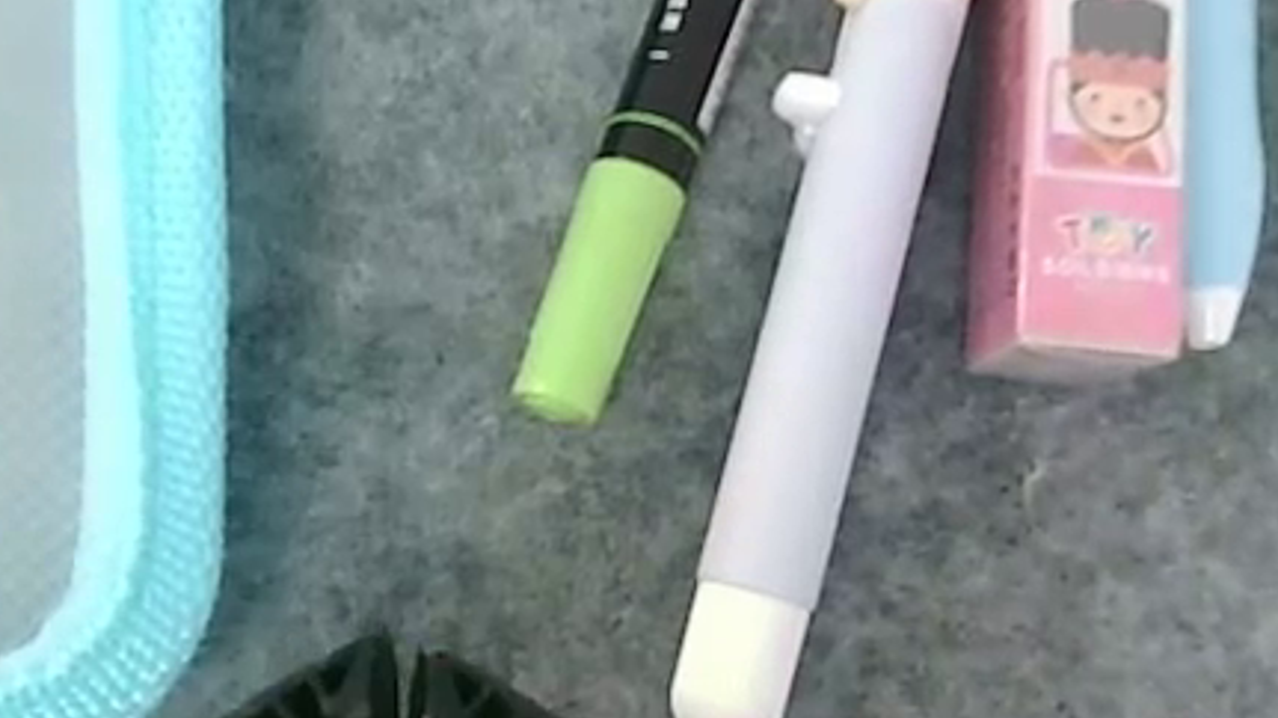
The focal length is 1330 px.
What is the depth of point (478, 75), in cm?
14.6
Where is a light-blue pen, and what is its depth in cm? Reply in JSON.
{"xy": [1226, 173], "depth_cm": 13.8}
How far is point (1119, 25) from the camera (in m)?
0.135
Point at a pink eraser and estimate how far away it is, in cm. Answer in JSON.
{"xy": [1080, 152], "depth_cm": 13.3}
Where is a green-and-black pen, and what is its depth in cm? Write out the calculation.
Location: (633, 197)
Edges: (632, 64), (723, 99)
Size in pixels = √((723 - 632)² + (99 - 64)²) = 97 px
Actual size ≈ 1.0 cm
Depth = focal length · actual size / size in pixels = 1330 · 1.0 / 97 = 13.7 cm
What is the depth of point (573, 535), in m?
0.141
